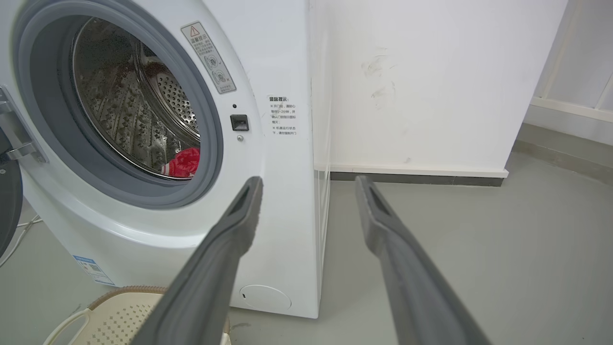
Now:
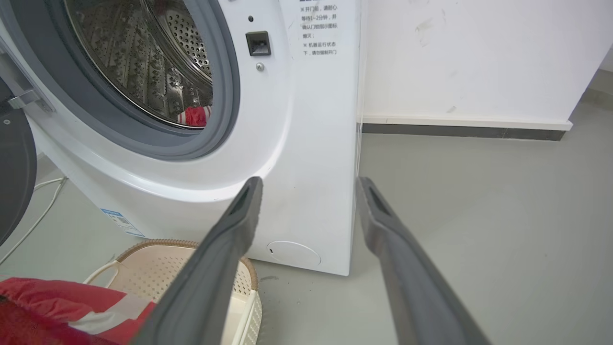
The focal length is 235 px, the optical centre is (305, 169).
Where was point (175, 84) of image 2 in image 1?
[159, 136]
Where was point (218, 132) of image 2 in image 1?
[202, 185]
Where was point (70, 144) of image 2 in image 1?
[57, 193]
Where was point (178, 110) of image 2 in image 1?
[160, 160]
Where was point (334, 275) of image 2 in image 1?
[303, 318]
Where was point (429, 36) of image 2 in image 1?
[383, 102]
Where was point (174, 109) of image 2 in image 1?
[156, 160]
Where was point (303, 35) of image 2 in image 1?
[272, 121]
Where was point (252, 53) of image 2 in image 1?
[234, 129]
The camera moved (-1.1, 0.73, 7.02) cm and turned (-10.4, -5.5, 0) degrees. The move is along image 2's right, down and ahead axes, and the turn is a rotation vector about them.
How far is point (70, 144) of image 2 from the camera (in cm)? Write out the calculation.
In image 1: (57, 193)
Lens distortion: too large to triangulate
Depth ≈ 41.7 cm
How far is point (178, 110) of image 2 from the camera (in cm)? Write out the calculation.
In image 1: (160, 160)
Lens distortion: small
Without the rotation = (160, 160) rotated by (10.4, 5.5, 0) degrees = (187, 118)
Disparity in x = 187 − 178 = 9 px, too small to triangulate
Depth ≈ 63.1 cm
